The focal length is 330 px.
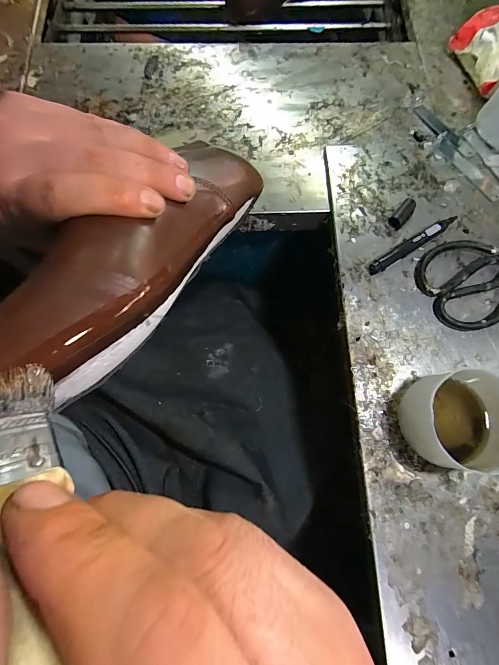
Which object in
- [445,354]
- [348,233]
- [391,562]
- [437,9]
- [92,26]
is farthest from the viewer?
[92,26]

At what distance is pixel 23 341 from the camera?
0.435 feet

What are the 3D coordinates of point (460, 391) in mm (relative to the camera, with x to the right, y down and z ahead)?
(219, 62, 340)

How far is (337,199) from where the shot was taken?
1.362 ft

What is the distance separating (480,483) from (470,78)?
540mm

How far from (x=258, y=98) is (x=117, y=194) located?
417 mm

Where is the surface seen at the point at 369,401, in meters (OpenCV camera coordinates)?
(0.129, 0.074, 0.351)

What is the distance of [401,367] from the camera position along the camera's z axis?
36.1cm

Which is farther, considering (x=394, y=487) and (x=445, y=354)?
(x=445, y=354)

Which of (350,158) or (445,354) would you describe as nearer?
(445,354)

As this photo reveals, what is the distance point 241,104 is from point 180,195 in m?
0.36

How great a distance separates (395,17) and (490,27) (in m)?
0.22

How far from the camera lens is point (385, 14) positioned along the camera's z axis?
600 millimetres

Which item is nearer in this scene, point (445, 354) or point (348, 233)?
point (445, 354)

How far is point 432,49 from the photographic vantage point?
0.50m

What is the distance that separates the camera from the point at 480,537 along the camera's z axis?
32.0 centimetres

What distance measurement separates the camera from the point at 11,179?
16.0cm

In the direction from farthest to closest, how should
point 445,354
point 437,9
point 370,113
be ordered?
1. point 437,9
2. point 370,113
3. point 445,354

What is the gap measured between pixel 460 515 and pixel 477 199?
37.5cm

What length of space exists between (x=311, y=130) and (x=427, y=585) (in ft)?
1.79

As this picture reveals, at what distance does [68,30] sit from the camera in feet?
1.91

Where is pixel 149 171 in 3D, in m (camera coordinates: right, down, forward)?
(-0.054, -0.086, 0.175)

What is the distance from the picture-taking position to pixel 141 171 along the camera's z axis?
6.76 inches
